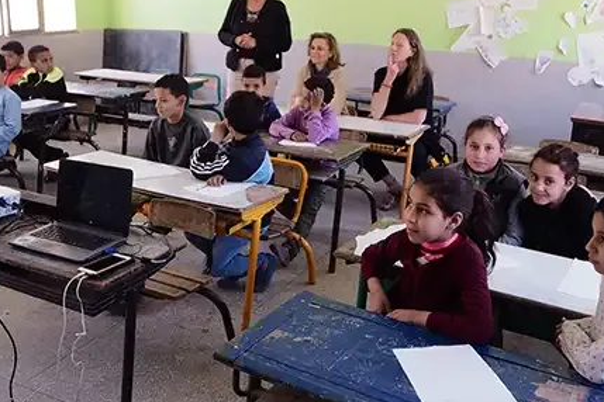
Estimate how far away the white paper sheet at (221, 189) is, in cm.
273.0
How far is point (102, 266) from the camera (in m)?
1.880
